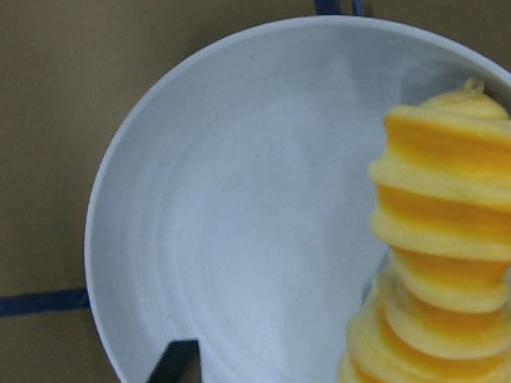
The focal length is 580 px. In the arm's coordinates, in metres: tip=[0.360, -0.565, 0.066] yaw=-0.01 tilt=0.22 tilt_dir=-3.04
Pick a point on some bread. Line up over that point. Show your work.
Bread: pixel (455, 264)
Where the gripper would land: (388, 303)
Offset right in the image ≈ 0.021 m
Offset up in the image ≈ 0.016 m
Image right, in the arm's axes = (cos(yaw), sin(yaw)) = (cos(-0.01), sin(-0.01)) = (1.000, -0.010)
Image up, in the arm's axes = (-sin(yaw), cos(yaw)) = (0.010, 1.000)
Move = offset right × image right + offset up × image up = 0.021 × (1.000, -0.010) + 0.016 × (0.010, 1.000) = (0.021, 0.016) m
Target = tip + move = (0.360, -0.565) + (0.021, 0.016) = (0.381, -0.549) m
Length of the move = √(0.021² + 0.016²) = 0.026 m
Lined up already (within 0.02 m)? 0.026 ≥ 0.02, so no
